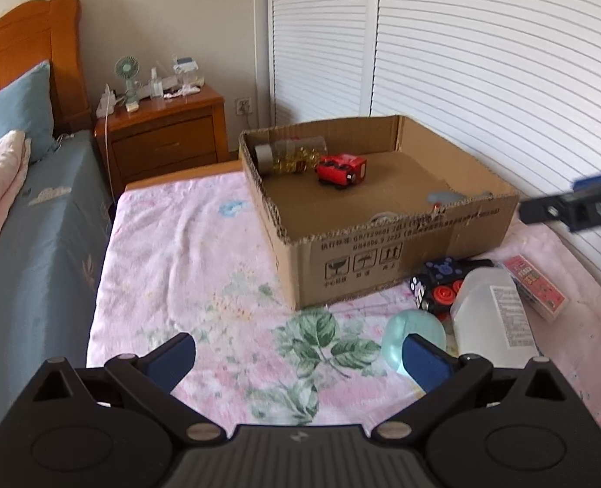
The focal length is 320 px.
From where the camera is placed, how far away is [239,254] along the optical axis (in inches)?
12.95

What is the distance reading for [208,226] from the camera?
36.5 cm

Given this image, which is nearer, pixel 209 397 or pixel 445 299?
pixel 209 397

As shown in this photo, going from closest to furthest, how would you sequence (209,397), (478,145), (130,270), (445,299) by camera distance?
(209,397), (445,299), (130,270), (478,145)

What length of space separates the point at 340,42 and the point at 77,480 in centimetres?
109.8

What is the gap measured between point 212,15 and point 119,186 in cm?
86.8

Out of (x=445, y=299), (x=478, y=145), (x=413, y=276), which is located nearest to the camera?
(x=445, y=299)

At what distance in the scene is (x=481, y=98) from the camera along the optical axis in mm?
529

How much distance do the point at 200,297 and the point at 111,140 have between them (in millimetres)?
951

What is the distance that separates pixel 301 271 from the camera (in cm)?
23.9

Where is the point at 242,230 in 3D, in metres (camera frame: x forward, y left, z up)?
(0.359, 0.065, 0.016)

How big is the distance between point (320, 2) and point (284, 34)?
34.0cm

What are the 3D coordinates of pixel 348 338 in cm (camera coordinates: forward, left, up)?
(25.2, -3.9, -7.6)

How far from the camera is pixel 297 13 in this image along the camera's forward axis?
1030 mm

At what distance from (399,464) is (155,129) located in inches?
46.19

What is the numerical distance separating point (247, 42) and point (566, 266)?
1.529m

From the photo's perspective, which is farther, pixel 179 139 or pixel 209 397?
pixel 179 139

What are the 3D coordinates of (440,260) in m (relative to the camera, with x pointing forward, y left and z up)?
(0.281, -0.131, -0.014)

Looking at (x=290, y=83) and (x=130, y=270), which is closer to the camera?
(x=130, y=270)

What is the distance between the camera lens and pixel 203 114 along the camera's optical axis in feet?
3.465

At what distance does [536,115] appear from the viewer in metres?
0.431

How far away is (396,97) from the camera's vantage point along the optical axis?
74.3 centimetres

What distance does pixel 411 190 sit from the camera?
1.280 ft
